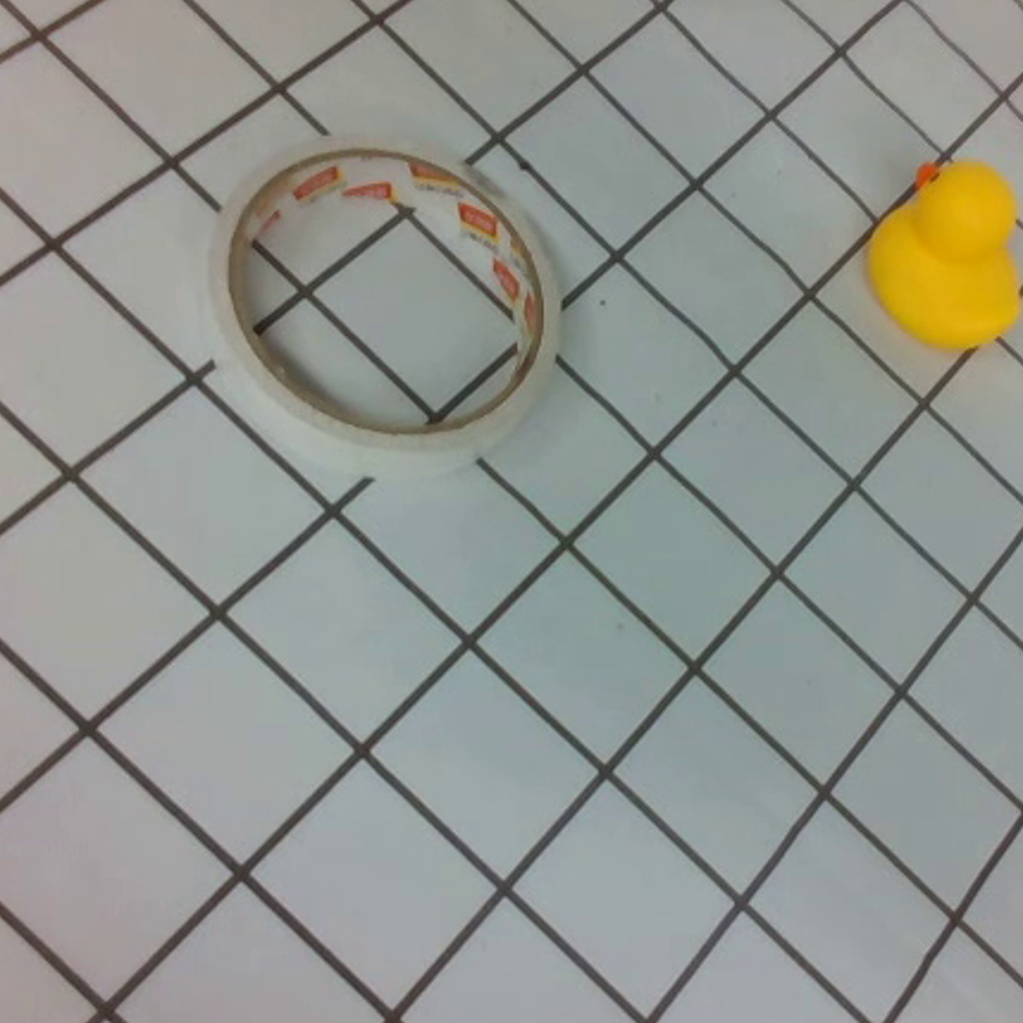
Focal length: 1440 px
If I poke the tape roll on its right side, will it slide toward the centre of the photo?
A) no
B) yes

A)

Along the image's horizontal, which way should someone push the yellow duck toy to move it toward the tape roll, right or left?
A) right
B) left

B)

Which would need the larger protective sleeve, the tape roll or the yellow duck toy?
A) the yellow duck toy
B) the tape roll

B)

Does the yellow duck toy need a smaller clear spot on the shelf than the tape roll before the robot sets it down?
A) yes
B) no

A)

